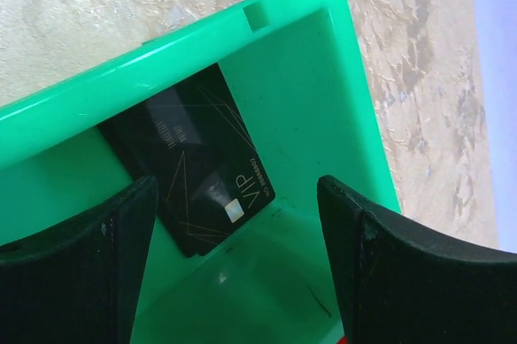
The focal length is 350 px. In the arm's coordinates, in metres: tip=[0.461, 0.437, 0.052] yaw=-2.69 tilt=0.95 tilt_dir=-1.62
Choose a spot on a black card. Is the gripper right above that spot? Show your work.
Black card: at (185, 136)
Spot straight below the gripper: (209, 173)
Error right in the image ≈ -0.012 m
Error up in the image ≈ 0.019 m
Image right, in the arm's axes = (cos(yaw), sin(yaw)) = (cos(-2.69), sin(-2.69)) = (-0.900, -0.436)
Image up, in the arm's axes = (-sin(yaw), cos(yaw)) = (0.436, -0.900)
Move = error right × image right + error up × image up = -0.012 × (-0.900, -0.436) + 0.019 × (0.436, -0.900) = (0.019, -0.012) m
New position = tip + move = (0.461, 0.437) + (0.019, -0.012) = (0.480, 0.425) m
Length of the move = √(0.019² + (-0.012)²) = 0.022 m
Lined up (within 0.02 m)? 0.022 ≥ 0.02, so no
